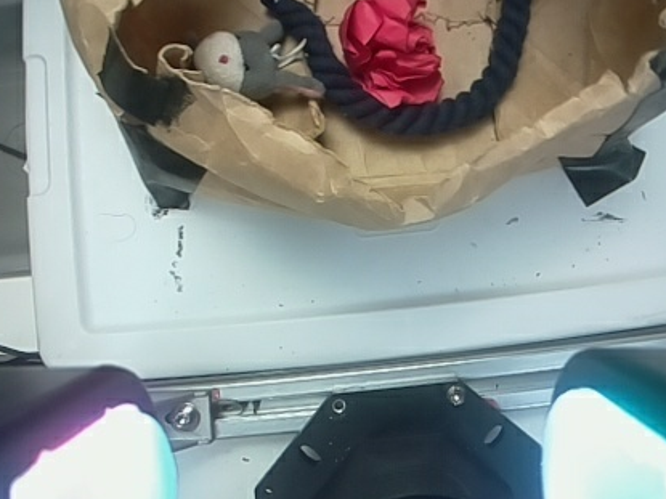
Input: What's the spatial distance between the white tray at x=411, y=271 and the donkey at x=243, y=61? A rough figure will do.
Output: Approximately 0.14 m.
Input: Say the depth of the white tray at x=411, y=271. A rough figure will do.
Output: About 0.29 m from the camera.
Input: Tell me the distance from the camera to the spot at pixel x=357, y=316. A rough figure will do.
Output: That's 0.29 m.
Input: From this vantage point, how far off is the donkey at x=243, y=61? A rough figure will do.
Output: That's 0.25 m.
